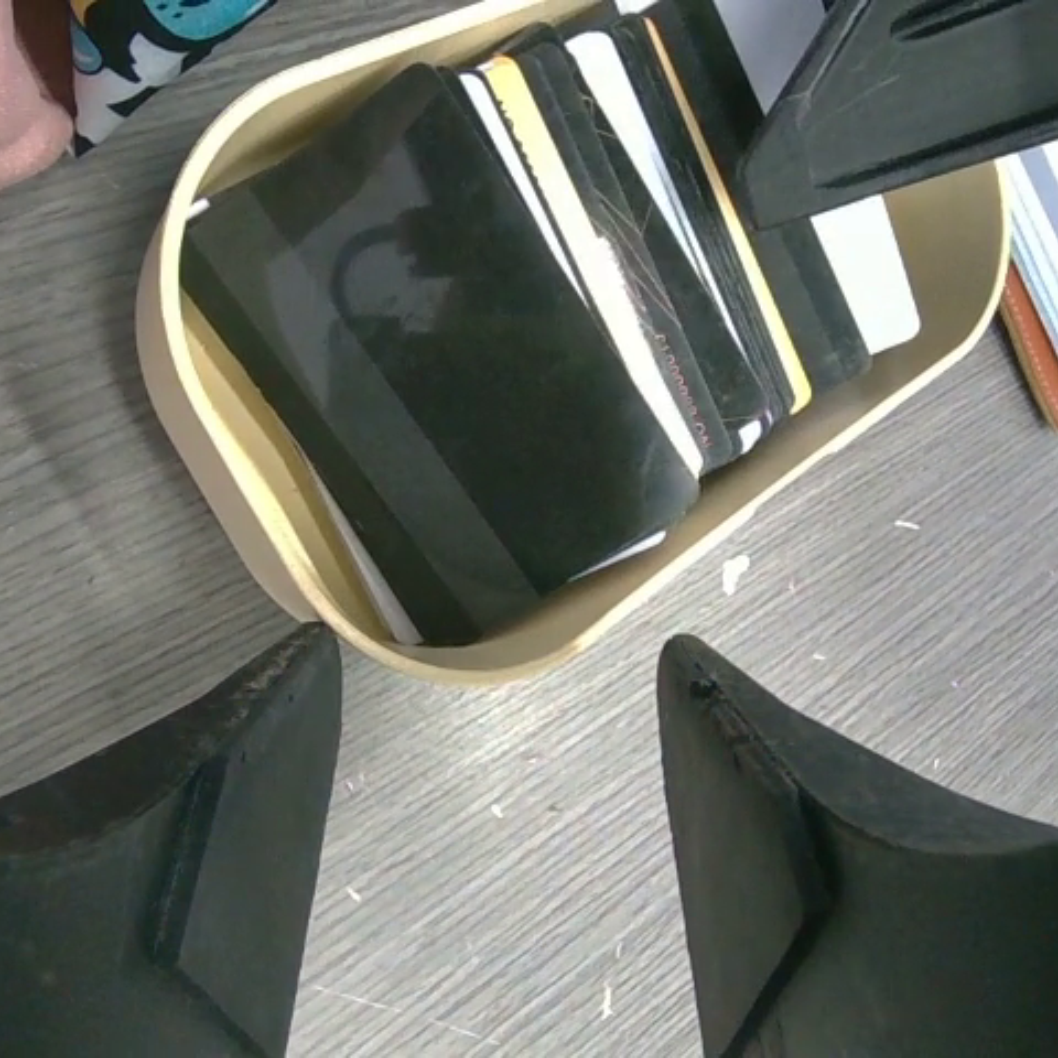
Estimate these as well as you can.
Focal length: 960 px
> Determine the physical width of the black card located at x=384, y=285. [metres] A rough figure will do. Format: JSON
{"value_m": 0.05}
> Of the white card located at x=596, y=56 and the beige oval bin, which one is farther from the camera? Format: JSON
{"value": "beige oval bin"}
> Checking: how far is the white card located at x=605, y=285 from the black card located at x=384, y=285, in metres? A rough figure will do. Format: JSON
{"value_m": 0.04}
